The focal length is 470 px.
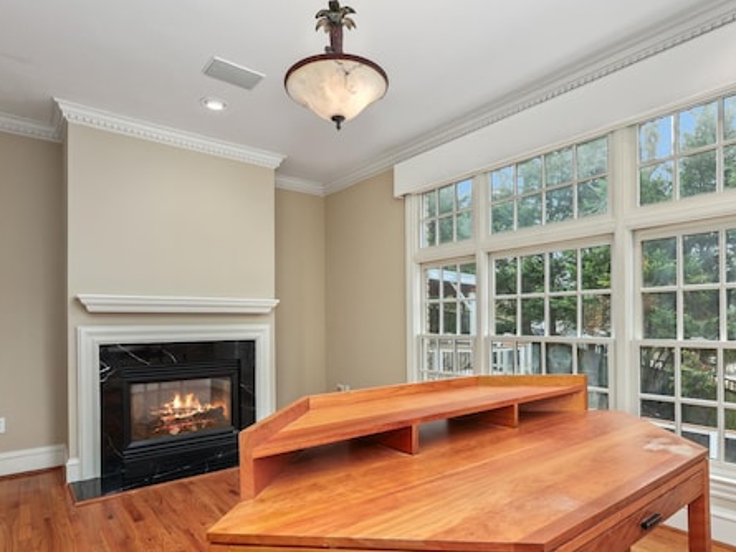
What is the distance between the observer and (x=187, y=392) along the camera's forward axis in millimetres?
3938

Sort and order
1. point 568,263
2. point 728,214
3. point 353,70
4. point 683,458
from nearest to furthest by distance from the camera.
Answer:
point 683,458 → point 353,70 → point 728,214 → point 568,263

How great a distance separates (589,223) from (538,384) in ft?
4.44

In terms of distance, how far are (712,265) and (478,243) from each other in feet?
5.01

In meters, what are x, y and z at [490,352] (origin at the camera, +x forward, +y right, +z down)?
(3.46, 0.93, 0.58)

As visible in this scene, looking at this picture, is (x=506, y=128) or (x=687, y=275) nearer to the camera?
(x=687, y=275)

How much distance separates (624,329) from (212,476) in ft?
9.97

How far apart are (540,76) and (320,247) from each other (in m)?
2.94

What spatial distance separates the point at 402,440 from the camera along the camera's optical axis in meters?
1.35

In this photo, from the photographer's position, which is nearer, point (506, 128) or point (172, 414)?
point (506, 128)

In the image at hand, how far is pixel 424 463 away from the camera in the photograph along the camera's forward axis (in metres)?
1.25

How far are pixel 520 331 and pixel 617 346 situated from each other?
0.72 meters

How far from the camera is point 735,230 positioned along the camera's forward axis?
2268mm

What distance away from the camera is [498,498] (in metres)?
1.03

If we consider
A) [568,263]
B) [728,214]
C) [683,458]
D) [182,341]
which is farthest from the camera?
[182,341]

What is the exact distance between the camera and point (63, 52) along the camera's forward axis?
9.08 ft

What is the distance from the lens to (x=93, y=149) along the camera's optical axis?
11.6 feet

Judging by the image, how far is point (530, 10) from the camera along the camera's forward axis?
233 centimetres

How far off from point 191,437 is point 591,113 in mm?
3782

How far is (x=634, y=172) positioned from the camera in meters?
2.65

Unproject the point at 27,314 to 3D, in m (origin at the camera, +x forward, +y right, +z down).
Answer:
(3.72, -2.64, 0.31)

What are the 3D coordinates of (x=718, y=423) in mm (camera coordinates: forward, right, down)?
(2294, 1792, 757)

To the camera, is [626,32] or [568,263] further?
[568,263]
